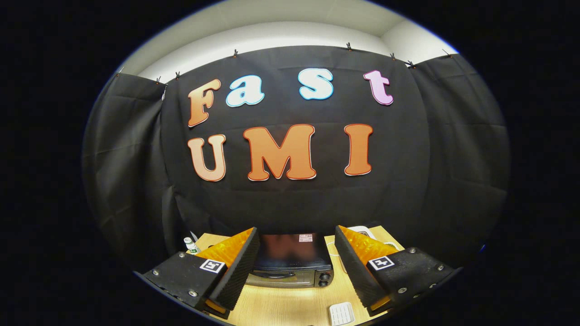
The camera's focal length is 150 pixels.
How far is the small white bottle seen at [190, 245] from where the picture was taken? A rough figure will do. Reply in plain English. The estimated depth of the small white bottle seen at [190, 245] from the camera is 40cm.
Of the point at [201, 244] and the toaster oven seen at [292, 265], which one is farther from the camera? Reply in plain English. Out of the toaster oven seen at [292, 265] and the point at [201, 244], the one further from the camera is the point at [201, 244].
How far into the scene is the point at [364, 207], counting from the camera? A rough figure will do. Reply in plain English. The z-distance from the camera to the point at [364, 207] is 75cm.
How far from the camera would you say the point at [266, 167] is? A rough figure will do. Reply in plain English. In camera coordinates, the point at [266, 167] has a depth of 72cm.
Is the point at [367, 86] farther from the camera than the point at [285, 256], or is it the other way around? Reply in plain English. In terms of distance to the camera, between the point at [367, 86] and the point at [285, 256] the larger belongs to the point at [367, 86].
